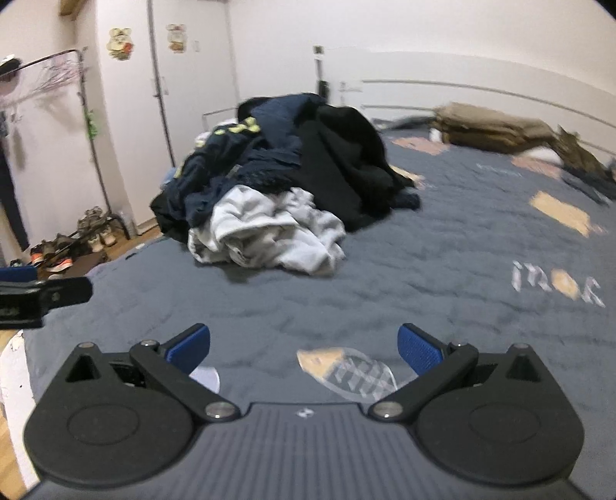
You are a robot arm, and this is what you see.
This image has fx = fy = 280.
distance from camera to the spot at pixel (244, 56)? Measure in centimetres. roughly 189.4 centimetres
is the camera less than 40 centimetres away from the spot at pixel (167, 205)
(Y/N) N
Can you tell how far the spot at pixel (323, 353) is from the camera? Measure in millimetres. roughly 297 millimetres
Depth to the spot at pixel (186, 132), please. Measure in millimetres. roughly 1830 millimetres
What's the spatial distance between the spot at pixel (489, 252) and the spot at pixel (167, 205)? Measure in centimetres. roughly 64.2 centimetres
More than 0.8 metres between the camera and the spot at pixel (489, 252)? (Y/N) N
